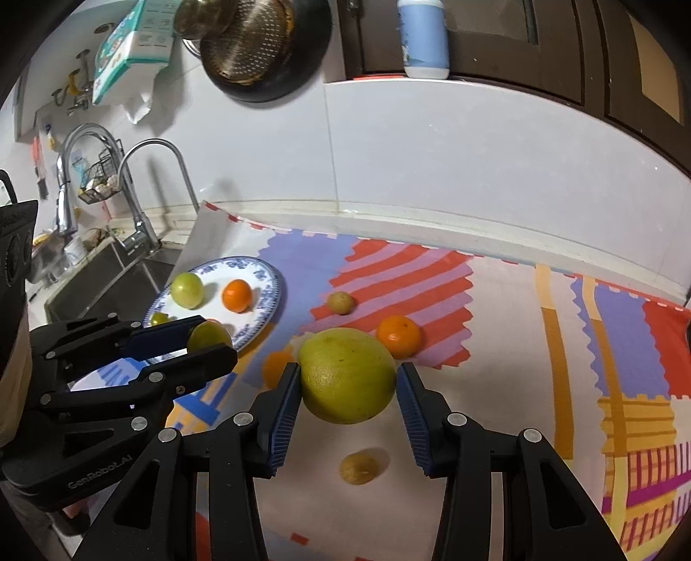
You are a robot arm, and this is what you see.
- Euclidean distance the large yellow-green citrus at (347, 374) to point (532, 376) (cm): 22.0
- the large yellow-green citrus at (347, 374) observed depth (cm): 10.9
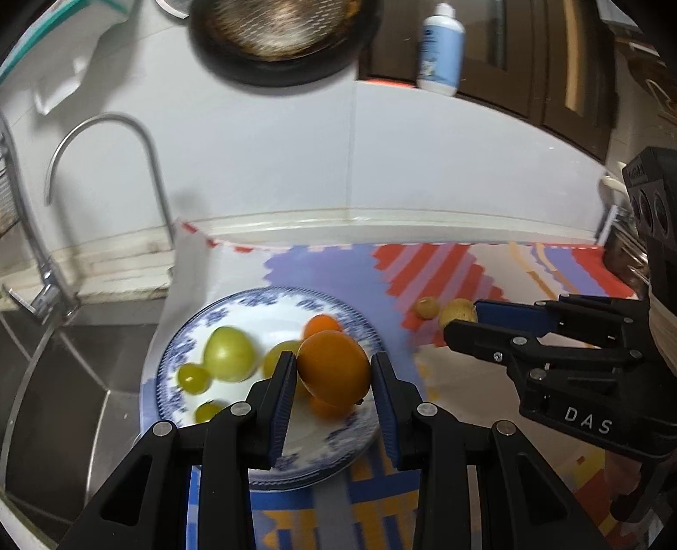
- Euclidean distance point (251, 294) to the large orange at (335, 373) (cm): 21.8
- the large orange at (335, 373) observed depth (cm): 11.0
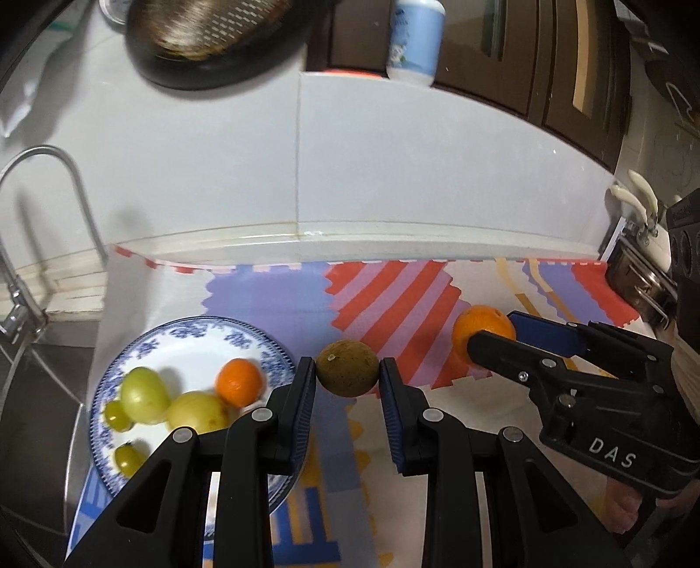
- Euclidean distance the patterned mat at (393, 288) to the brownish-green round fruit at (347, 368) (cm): 23.9
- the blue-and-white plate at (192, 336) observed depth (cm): 24.5
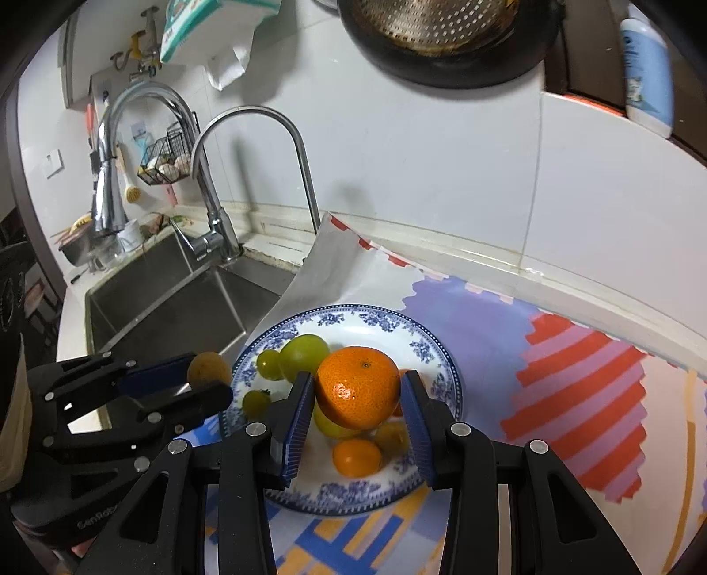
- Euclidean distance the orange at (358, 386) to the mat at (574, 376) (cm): 24.7
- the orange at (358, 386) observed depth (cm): 11.4
